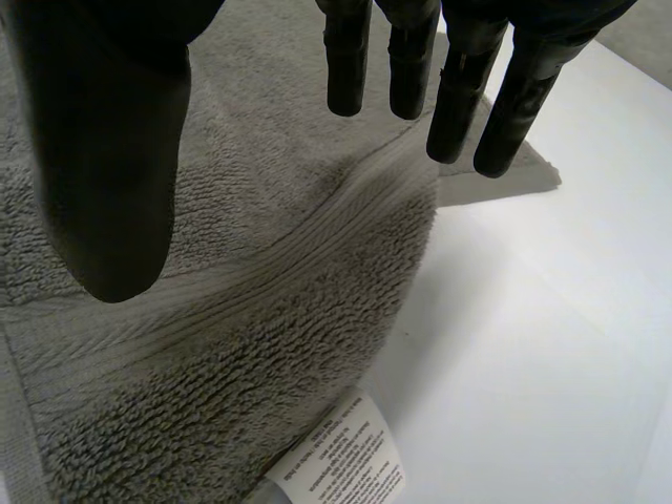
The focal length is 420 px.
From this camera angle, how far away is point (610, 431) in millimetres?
198

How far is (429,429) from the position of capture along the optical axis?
17.0cm

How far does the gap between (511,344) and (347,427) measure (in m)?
0.110

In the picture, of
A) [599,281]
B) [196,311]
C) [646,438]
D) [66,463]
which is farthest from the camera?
[599,281]

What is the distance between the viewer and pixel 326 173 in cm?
22.4

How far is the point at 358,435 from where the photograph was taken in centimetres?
14.4

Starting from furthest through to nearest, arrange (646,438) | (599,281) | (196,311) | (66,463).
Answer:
(599,281)
(646,438)
(196,311)
(66,463)

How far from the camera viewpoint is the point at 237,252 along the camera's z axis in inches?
6.93

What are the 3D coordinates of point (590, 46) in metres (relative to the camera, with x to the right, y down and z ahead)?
(0.369, -0.288, 0.585)

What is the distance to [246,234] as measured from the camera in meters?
0.184

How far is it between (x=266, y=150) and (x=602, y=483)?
0.224m

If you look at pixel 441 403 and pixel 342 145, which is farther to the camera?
pixel 342 145

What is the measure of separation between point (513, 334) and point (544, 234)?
89mm

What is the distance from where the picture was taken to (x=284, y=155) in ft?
0.744

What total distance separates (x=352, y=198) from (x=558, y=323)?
135 mm

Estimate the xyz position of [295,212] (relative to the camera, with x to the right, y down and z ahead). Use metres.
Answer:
(-0.018, -0.017, 0.202)

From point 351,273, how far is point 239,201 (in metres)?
0.067

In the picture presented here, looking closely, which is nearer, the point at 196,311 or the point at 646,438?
the point at 196,311

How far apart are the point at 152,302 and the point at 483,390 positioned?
0.147 meters

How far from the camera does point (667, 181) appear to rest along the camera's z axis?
1.273ft

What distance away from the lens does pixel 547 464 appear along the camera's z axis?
17.7cm

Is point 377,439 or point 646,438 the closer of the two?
point 377,439

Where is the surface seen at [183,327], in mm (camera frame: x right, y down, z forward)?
(-51, 27, 140)
